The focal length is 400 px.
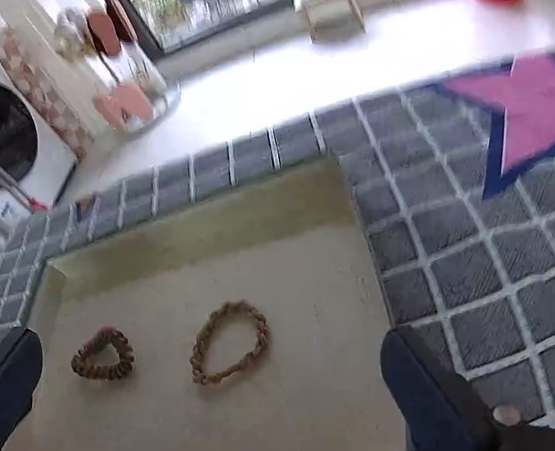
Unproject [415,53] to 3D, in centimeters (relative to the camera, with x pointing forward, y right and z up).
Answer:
(132.4, 52.6, 61.7)

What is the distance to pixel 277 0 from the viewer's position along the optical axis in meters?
1.676

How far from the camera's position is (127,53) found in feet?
5.545

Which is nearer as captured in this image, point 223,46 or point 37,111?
point 37,111

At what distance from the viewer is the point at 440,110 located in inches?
12.33

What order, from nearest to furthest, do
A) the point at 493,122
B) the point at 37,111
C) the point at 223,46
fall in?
the point at 493,122 < the point at 37,111 < the point at 223,46

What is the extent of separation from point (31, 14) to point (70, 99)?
0.483 metres

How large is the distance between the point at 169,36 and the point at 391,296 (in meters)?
2.017

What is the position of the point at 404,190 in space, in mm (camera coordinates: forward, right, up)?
(280, 92, 25)

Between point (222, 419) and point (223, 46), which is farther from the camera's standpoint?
point (223, 46)

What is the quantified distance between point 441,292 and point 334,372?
0.077m

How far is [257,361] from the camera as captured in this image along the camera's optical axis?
0.236 metres

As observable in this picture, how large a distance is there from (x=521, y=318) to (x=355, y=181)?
0.523ft

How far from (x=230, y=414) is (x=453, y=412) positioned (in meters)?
0.176

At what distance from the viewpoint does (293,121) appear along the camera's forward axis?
0.377 metres

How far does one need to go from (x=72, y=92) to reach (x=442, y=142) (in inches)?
73.29

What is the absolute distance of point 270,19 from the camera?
172.2cm

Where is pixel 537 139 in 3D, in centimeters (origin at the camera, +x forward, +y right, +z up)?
(25.5, 20.1, 6.2)

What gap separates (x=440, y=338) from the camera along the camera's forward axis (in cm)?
20.6

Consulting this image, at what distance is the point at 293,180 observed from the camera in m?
0.292

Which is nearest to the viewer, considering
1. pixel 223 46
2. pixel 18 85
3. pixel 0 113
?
pixel 0 113

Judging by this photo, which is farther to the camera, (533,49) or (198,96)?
(198,96)

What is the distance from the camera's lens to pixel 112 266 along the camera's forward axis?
33.3 cm
